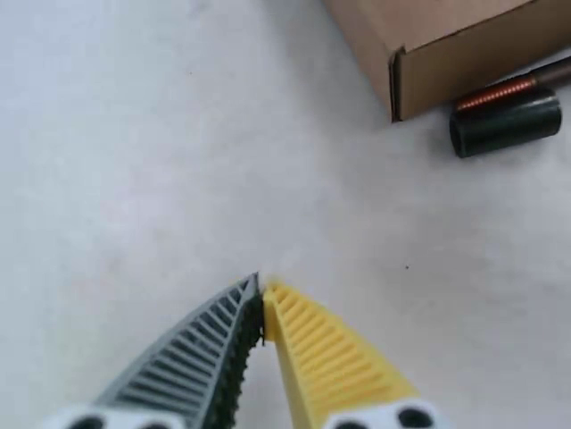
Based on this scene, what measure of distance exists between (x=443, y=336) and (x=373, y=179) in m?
0.07

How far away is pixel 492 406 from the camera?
0.14m

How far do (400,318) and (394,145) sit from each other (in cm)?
7.6

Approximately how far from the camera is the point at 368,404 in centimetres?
8.2

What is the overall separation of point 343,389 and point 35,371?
19.3 centimetres

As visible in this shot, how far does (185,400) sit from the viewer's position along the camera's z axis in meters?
0.08

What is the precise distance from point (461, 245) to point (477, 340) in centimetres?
3.6

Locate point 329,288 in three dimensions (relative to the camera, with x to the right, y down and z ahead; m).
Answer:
(0.019, 0.031, 0.171)

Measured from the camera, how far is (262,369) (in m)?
0.17

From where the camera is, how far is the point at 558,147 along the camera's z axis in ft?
0.52

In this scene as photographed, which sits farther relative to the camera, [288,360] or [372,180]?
[372,180]

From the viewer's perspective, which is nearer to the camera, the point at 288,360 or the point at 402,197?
the point at 288,360

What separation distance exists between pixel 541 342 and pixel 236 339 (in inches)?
4.16

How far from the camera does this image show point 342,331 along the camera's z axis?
0.349ft

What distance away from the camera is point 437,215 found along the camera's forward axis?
0.544 ft

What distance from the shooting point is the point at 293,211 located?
0.19 meters

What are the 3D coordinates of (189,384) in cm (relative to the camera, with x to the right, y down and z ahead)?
(-2.1, 3.6, 8.6)

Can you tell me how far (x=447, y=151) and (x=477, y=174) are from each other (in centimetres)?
1.6

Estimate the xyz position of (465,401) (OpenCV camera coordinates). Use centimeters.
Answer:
(6.2, 6.4, 14.1)

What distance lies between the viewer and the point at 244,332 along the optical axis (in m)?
0.11
